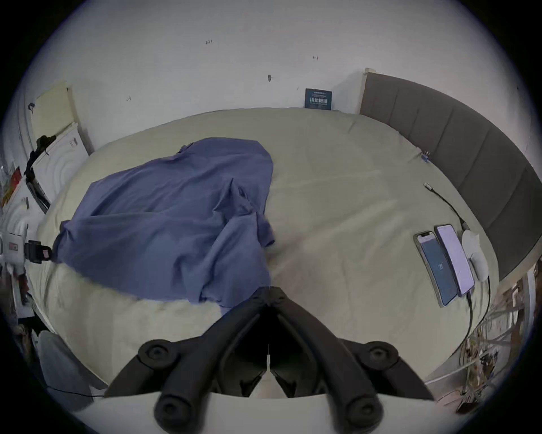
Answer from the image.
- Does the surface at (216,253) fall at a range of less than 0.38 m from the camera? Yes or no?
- Yes.
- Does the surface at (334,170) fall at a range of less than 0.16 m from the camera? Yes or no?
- No.
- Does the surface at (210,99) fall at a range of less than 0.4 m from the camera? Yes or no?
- No.
